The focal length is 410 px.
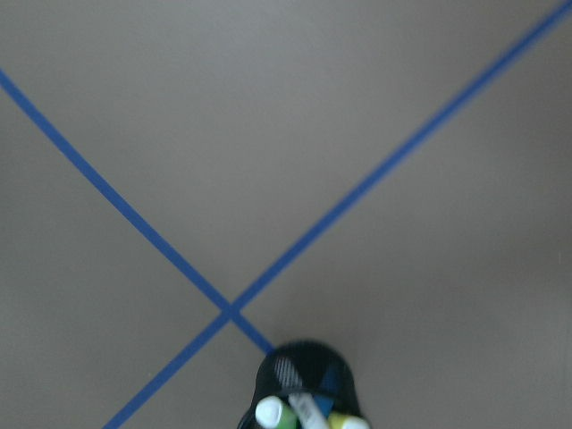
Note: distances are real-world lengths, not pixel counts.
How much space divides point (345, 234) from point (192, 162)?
133mm

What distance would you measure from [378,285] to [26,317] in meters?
0.293

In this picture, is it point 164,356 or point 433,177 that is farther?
point 164,356

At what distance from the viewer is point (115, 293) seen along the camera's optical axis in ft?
1.111

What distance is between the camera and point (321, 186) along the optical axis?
0.322 metres

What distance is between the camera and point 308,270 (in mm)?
331

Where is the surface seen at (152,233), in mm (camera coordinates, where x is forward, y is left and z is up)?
(331, 108, -17)

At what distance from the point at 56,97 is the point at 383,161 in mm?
258

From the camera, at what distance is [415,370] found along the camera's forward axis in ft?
1.115

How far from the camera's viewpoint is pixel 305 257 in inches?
12.99

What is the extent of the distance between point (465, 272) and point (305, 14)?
23.3cm

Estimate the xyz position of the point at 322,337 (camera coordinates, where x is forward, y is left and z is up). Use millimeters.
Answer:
(338, -29, -102)

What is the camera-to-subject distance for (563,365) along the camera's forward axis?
33.6 centimetres

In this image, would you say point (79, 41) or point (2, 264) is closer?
point (79, 41)

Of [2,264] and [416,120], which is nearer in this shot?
[416,120]

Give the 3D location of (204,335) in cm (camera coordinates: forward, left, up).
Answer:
(34.1, 6.8, -10.2)

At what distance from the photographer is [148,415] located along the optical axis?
0.353 metres

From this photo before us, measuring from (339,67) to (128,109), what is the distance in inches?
6.48

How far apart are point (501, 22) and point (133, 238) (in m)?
0.325

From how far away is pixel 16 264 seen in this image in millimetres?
338

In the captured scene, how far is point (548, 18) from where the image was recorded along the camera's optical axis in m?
0.301
